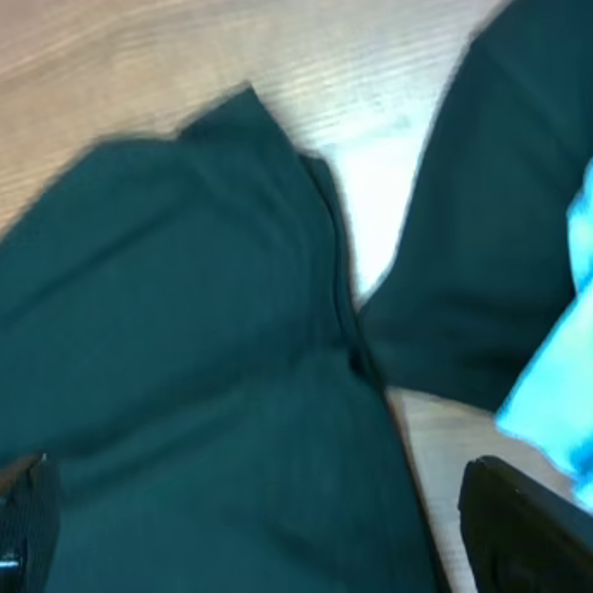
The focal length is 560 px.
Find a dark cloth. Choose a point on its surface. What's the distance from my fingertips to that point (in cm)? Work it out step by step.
Where the fingertips would meet: pixel (257, 485), depth ≈ 9.5 cm
Dark cloth: pixel (468, 302), depth ≈ 26.4 cm
Forward = object depth - fingertip depth = 26.4 - 9.5 = 16.9 cm
Right of the fingertips ≈ 9.9 cm
Down from the fingertips ≈ -2.4 cm
Distance = √(forward² + right² + down²) = √(16.9² + 9.9² + (-2.4)²) = 19.7 cm
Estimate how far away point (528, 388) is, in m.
0.249
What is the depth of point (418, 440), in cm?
27.5
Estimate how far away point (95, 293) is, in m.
0.327
